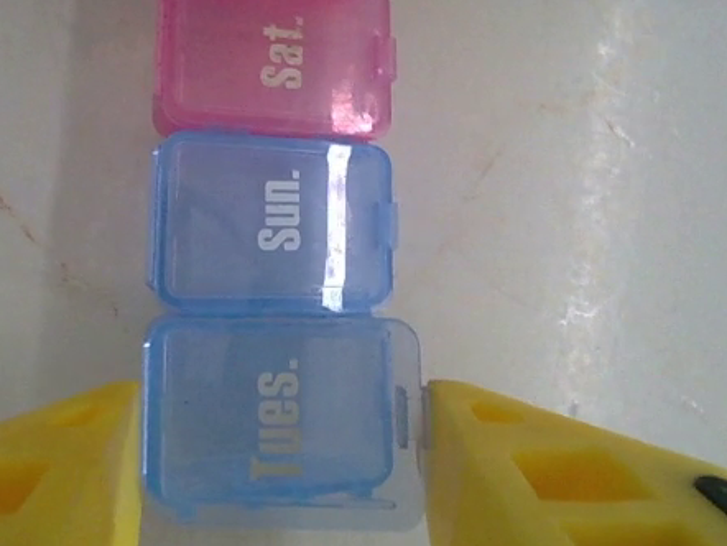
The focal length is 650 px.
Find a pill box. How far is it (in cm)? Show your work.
Position in the image: (263, 222)
Edge pixels: (150, 220), (395, 231)
Size in pixels = sqrt((395 - 150)^2 + (231 - 220)^2) = 245 px
Real size: about 4.0 cm
Depth = focal length * real size / size in pixels = 650 * 4.0 / 245 = 10.6 cm
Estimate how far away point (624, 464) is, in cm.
6.8
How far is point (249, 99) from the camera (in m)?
0.10
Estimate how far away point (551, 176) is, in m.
0.13
